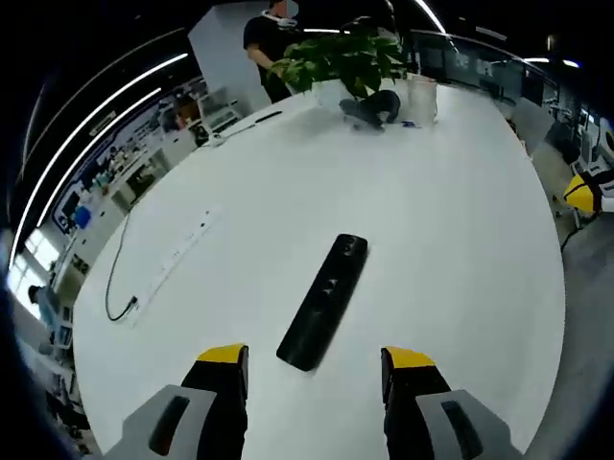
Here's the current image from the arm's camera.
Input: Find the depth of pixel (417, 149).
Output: It's roughly 0.339 m from the lens.
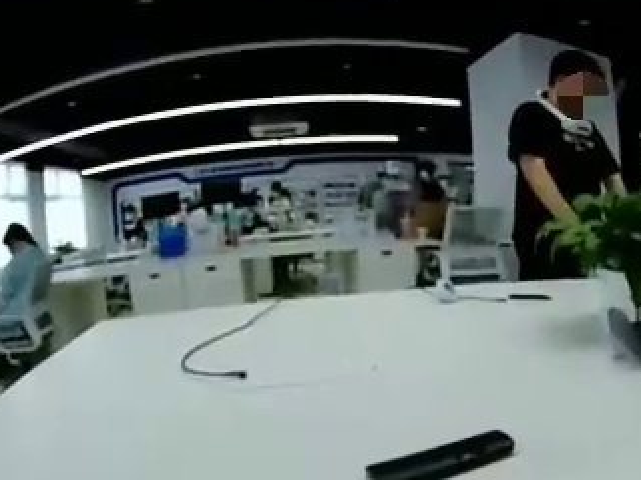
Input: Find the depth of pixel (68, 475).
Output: It's roughly 0.354 m from the lens.
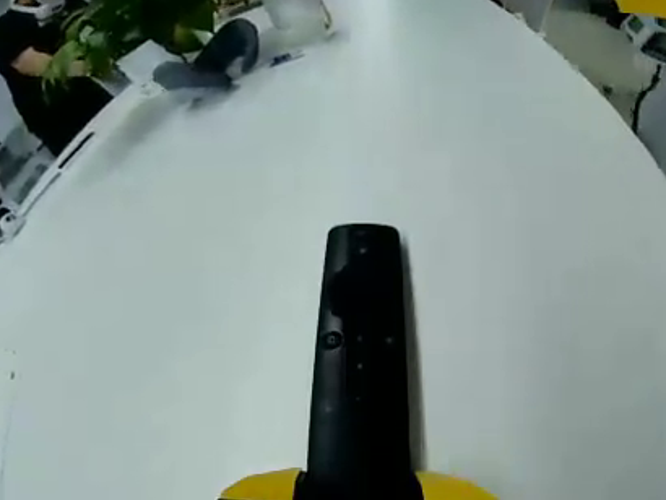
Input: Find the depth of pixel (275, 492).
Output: It's roughly 0.078 m from the lens.
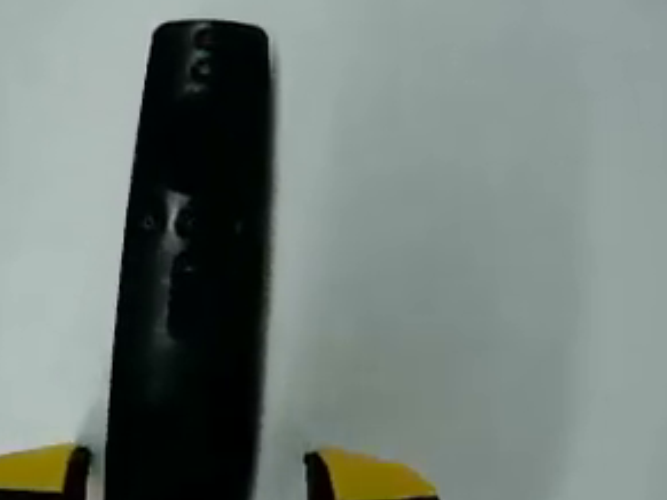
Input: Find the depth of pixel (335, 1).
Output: It's roughly 0.167 m from the lens.
